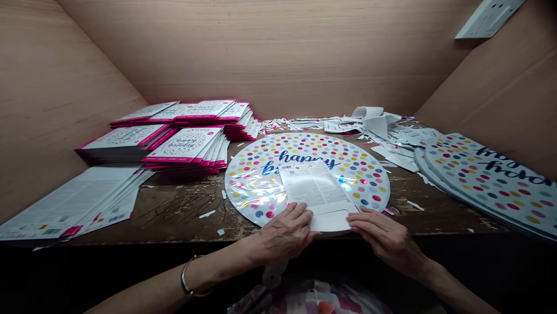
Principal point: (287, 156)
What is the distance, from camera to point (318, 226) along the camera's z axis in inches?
10.25

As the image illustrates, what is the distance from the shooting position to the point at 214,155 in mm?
376

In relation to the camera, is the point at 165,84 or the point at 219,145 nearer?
the point at 219,145

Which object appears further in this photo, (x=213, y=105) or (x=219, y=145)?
(x=213, y=105)

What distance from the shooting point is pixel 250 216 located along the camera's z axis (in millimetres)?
281

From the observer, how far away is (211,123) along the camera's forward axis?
0.43 meters

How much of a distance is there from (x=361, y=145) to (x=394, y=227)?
0.35 m

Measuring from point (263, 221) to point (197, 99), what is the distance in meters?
0.68

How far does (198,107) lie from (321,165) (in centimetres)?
49.2

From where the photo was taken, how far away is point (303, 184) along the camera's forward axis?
13.24 inches

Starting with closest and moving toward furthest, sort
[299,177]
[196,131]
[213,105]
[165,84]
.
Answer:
[299,177]
[196,131]
[213,105]
[165,84]

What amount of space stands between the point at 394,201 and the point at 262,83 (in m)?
0.64

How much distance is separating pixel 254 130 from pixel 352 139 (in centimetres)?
38.5

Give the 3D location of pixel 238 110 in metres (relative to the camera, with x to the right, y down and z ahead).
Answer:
(-0.173, -0.216, 0.483)

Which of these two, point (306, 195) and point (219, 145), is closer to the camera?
point (306, 195)

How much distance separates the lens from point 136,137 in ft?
1.22

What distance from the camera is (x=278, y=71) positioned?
18.95 inches

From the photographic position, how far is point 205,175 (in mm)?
379

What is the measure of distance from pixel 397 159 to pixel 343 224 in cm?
32.2

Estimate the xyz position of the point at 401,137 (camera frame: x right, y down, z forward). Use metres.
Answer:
(0.431, -0.096, 0.516)

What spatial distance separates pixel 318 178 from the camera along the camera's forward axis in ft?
1.16

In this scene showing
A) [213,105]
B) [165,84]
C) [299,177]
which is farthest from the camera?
[165,84]

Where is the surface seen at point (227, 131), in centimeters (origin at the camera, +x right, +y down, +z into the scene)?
(-20.5, -11.5, 47.0)
